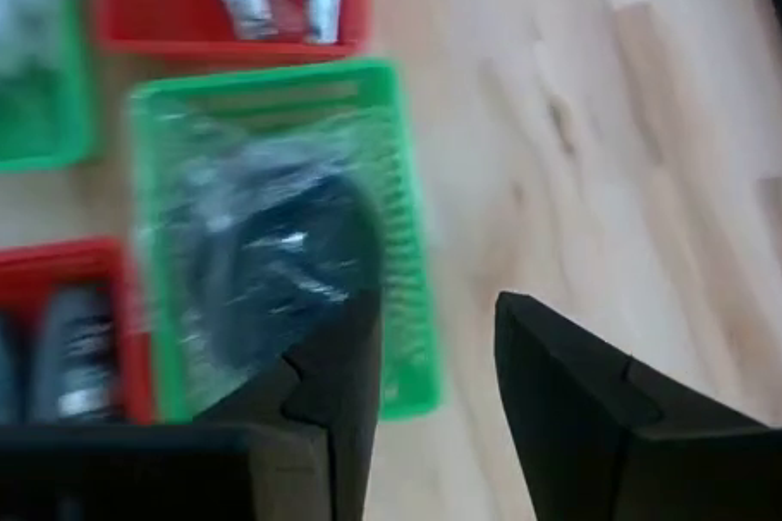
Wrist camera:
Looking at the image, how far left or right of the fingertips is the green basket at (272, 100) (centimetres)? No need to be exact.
6 cm left
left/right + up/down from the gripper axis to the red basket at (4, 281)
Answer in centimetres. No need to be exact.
18 cm left; 6 cm down
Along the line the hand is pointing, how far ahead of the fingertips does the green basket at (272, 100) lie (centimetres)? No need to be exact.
15 cm
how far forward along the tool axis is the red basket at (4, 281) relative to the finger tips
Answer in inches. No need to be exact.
5 in
